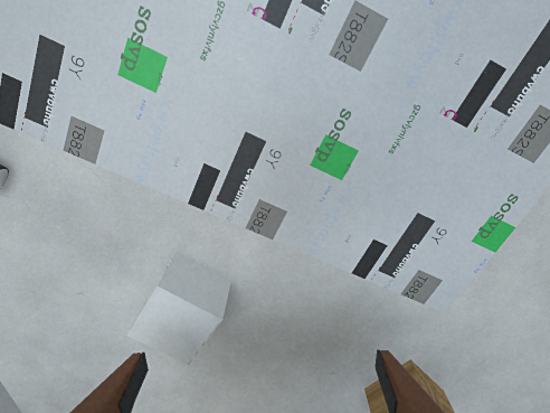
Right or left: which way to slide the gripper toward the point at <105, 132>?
left
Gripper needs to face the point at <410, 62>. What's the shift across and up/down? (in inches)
right: 2.8 inches; up: 4.7 inches
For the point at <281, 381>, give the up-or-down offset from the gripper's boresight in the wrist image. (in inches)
down: 3.5 inches
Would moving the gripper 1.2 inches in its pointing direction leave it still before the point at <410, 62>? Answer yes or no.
yes
